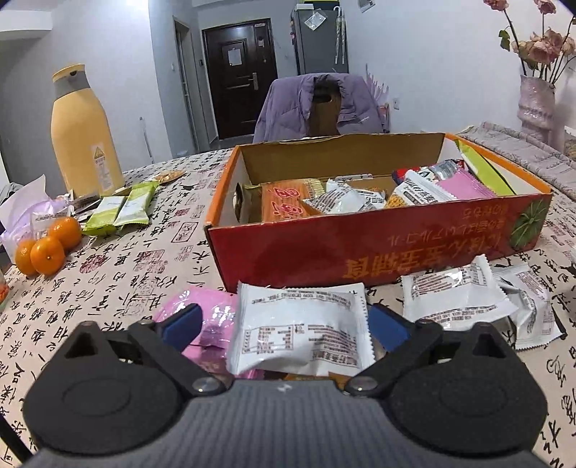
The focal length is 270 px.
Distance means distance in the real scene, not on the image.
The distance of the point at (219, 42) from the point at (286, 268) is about four hundred eighty-seven centimetres.
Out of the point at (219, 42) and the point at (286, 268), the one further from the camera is the point at (219, 42).
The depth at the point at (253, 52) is three hundred seventy-one centimetres.
